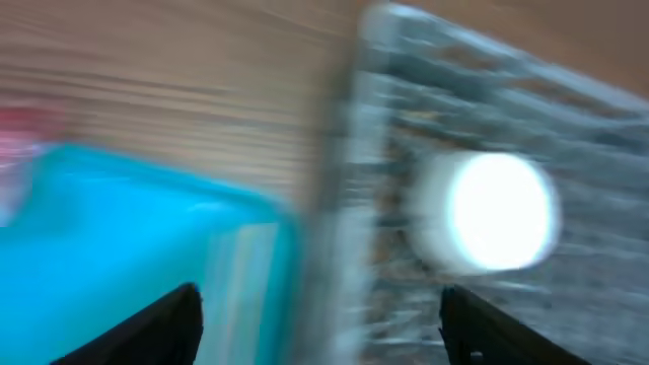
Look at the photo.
measured fingertip distance to the grey dish rack located at (453, 91) = 317 millimetres
the teal tray located at (129, 228) side relative to gripper (left/right) = left
depth to the teal tray located at (129, 228) = 266 millimetres
